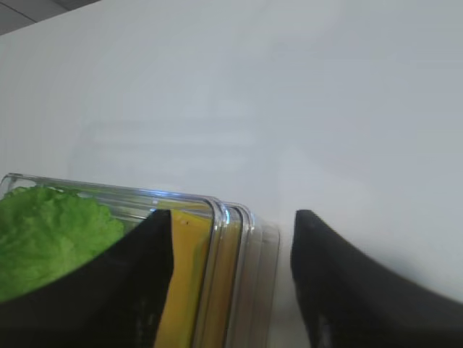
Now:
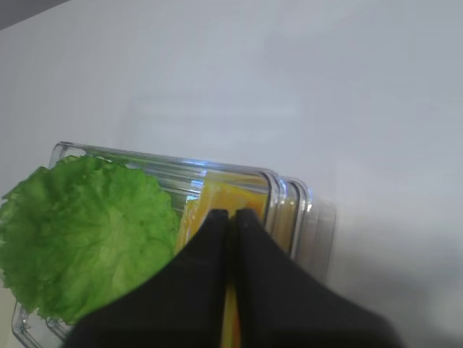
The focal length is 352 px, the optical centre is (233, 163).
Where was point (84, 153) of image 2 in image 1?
[34, 184]
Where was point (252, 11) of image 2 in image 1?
[200, 48]
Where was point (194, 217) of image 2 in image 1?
hidden
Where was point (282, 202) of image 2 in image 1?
[226, 226]
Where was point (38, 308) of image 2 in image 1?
out of view
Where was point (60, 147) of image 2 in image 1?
[8, 179]
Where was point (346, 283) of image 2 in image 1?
[290, 299]
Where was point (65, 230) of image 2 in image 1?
[13, 263]
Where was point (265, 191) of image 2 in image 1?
[210, 216]
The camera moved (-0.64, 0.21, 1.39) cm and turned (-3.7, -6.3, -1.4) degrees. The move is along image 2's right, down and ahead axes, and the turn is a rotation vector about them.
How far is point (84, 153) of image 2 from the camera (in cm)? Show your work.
Same point in image 1: (34, 184)
Lens distortion: small
Corrected for the turn = (34, 184) rotated by (3.7, 6.3, 1.4) degrees = (82, 157)
Shift in y = 157 - 153 = 4 px, too small to triangulate
Depth ~ 26.1 cm
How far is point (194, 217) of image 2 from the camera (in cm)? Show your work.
Same point in image 1: hidden, so can't triangulate
Depth ~ 21.2 cm
